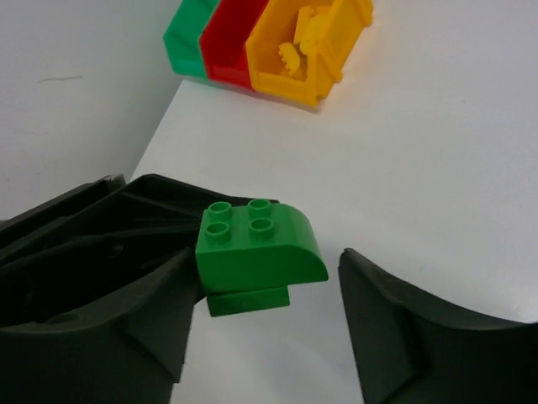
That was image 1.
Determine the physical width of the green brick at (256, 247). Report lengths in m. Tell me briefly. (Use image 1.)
The breadth of the green brick at (256, 247) is about 0.046 m.

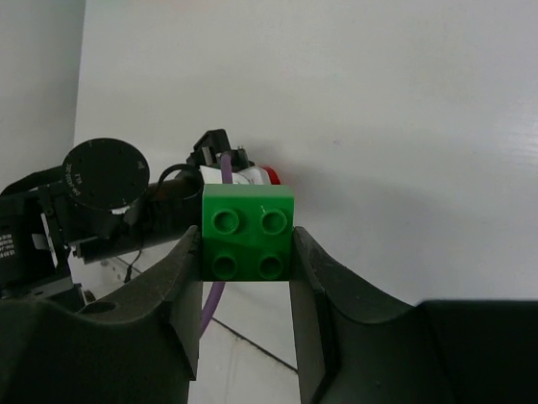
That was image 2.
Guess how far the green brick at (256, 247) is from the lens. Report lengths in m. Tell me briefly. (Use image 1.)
The distance from the camera to the green brick at (256, 247) is 0.119 m.

